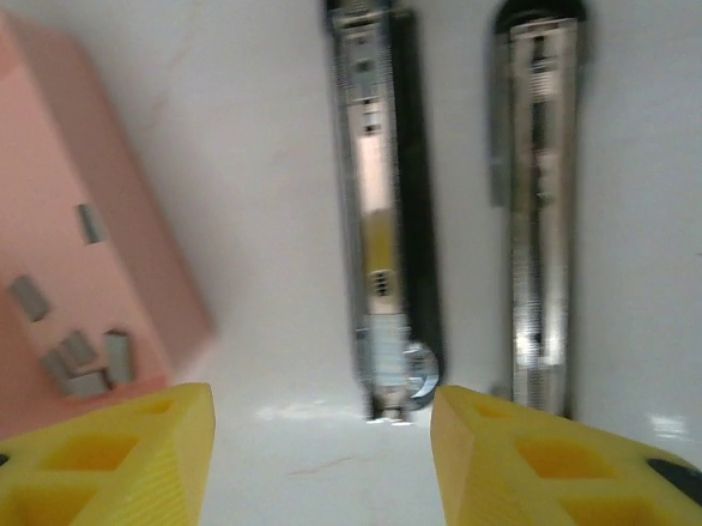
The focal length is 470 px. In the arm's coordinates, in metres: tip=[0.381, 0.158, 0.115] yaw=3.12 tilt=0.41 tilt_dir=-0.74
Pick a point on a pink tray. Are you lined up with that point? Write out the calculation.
Pink tray: at (29, 137)
Spot straight below the gripper: (386, 300)
Gap right in the picture ≈ -0.186 m
Gap up in the picture ≈ 0.054 m
Picture right, in the arm's axes = (cos(yaw), sin(yaw)) = (cos(3.12), sin(3.12)) = (-1.000, 0.022)
Picture up, in the arm's axes = (-sin(yaw), cos(yaw)) = (-0.022, -1.000)
Move = gap right × picture right + gap up × picture up = -0.186 × (-1.000, 0.022) + 0.054 × (-0.022, -1.000) = (0.185, -0.058) m
Goal = tip + move = (0.381, 0.158) + (0.185, -0.058) = (0.566, 0.100) m
Length of the move = √(0.185² + (-0.058)²) = 0.194 m
Lined up (within 0.02 m)? 0.194 ≥ 0.02, so no
